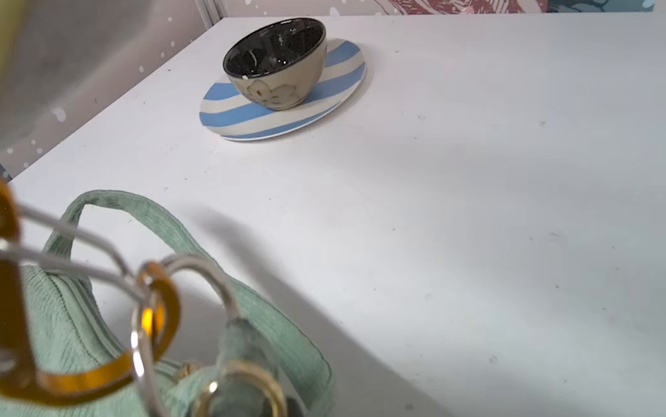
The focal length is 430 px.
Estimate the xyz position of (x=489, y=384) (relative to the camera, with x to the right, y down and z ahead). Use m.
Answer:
(0.074, 0.081, 0.245)

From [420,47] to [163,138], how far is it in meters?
0.31

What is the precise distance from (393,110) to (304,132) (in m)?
0.09

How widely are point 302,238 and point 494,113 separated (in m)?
0.19

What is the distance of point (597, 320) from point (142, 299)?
0.24 m

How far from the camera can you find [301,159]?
40.1 centimetres

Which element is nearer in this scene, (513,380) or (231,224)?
(513,380)

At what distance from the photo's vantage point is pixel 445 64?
46.1cm

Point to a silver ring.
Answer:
(138, 360)

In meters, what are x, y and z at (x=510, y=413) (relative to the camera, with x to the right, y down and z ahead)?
(0.080, 0.090, 0.235)

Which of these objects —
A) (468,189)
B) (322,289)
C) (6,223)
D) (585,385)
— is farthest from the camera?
(468,189)

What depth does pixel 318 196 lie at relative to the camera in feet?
1.19

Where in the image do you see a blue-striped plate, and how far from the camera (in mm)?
(347, 64), 493 mm

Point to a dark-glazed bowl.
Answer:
[274,61]

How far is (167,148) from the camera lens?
46.9 centimetres

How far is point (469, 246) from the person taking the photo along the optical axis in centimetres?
30.4

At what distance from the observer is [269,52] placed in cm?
47.0

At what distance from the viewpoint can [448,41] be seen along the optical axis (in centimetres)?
49.2

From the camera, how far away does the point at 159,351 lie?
0.362ft

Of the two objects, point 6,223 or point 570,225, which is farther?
point 570,225
